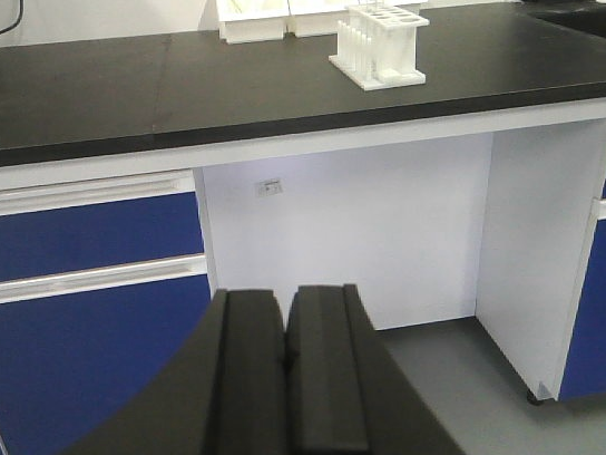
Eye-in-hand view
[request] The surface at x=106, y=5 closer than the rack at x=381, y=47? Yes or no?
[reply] No
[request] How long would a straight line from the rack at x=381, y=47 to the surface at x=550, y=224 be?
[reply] 51.7 cm
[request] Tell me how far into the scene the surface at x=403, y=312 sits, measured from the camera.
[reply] 147.1 cm
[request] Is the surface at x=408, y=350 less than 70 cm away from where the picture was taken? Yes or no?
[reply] No
